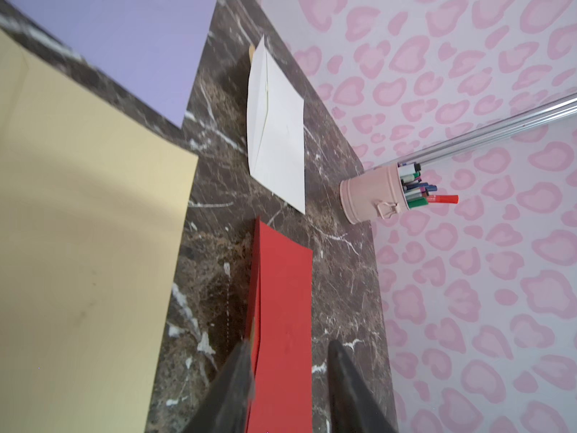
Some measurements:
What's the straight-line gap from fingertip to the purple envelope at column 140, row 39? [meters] I'd put it at 0.234 meters.
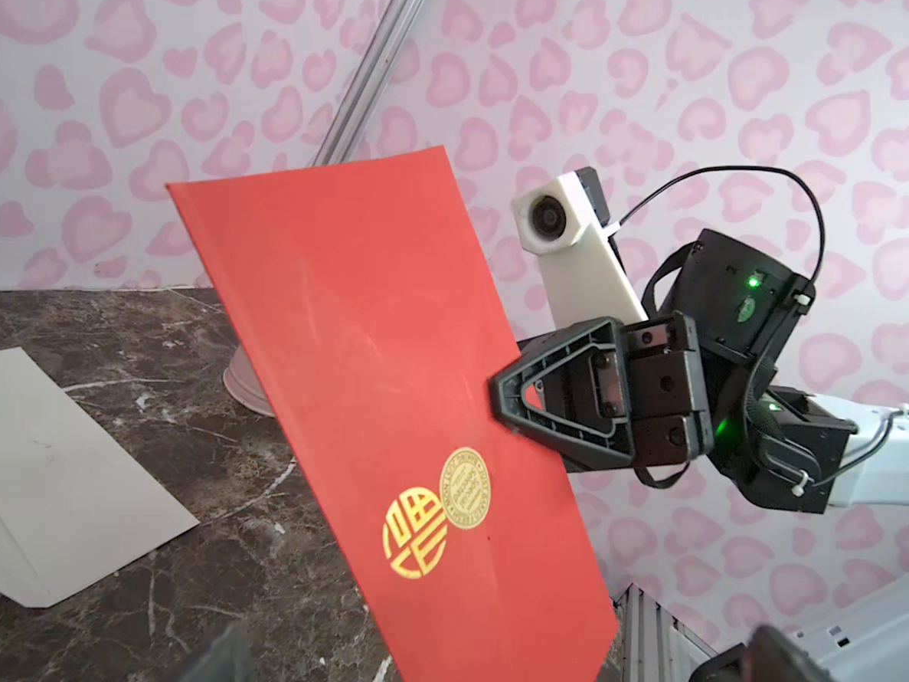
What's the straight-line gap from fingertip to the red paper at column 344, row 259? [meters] I'd put it at 0.107 meters.
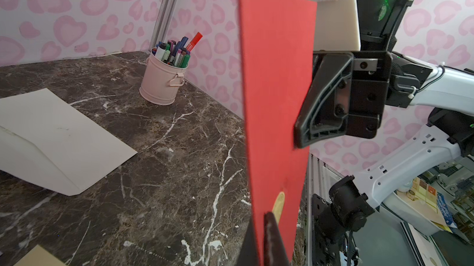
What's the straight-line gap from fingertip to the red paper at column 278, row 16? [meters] I'd put it at 0.086 meters.
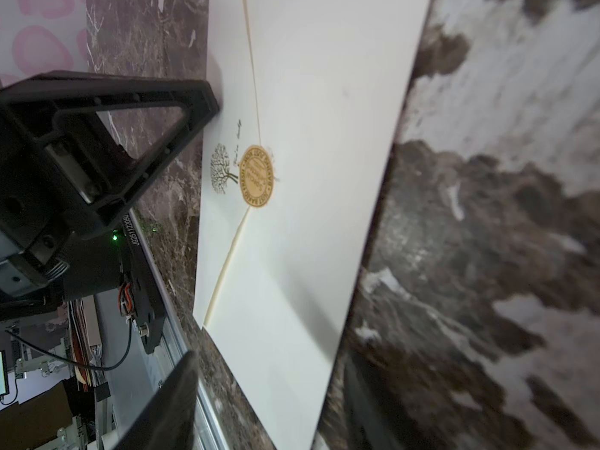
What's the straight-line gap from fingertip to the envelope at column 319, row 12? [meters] I'd put it at 0.108 meters.
